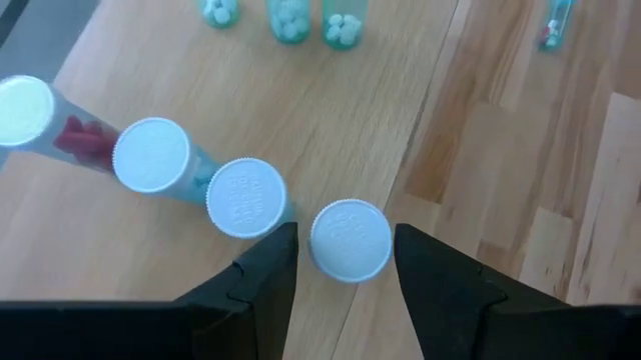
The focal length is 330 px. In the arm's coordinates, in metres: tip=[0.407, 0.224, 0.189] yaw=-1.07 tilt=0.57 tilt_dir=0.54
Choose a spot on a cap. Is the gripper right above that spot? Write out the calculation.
Cap: pixel (351, 240)
Spot straight below the gripper: (352, 239)
Error right in the picture ≈ -0.001 m
Error up in the picture ≈ 0.000 m
Picture right, in the arm's axes = (cos(yaw), sin(yaw)) = (cos(-1.07), sin(-1.07)) = (0.480, -0.877)
Picture up, in the arm's axes = (-sin(yaw), cos(yaw)) = (0.877, 0.480)
Move = error right · picture right + error up · picture up = -0.001 · (0.480, -0.877) + 0.000 · (0.877, 0.480) = (0.000, 0.001) m
Goal = tip + move = (0.407, 0.224) + (0.000, 0.001) = (0.407, 0.225) m
Length of the move = √(0.000² + 0.001²) = 0.001 m
Lined up (within 0.02 m)? 0.001 < 0.02, so yes
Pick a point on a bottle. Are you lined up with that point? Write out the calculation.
Bottle: pixel (342, 39)
Spot straight below the gripper: (352, 239)
Error right in the picture ≈ -0.001 m
Error up in the picture ≈ 0.109 m
Picture right, in the arm's axes = (cos(yaw), sin(yaw)) = (cos(-1.07), sin(-1.07)) = (0.480, -0.877)
Picture up, in the arm's axes = (-sin(yaw), cos(yaw)) = (0.877, 0.480)
Move = error right · picture right + error up · picture up = -0.001 · (0.480, -0.877) + 0.109 · (0.877, 0.480) = (0.095, 0.053) m
Goal = tip + move = (0.407, 0.224) + (0.095, 0.053) = (0.502, 0.277) m
Length of the move = √(0.095² + 0.053²) = 0.109 m
Lined up (within 0.02 m)? 0.109 ≥ 0.02, so no
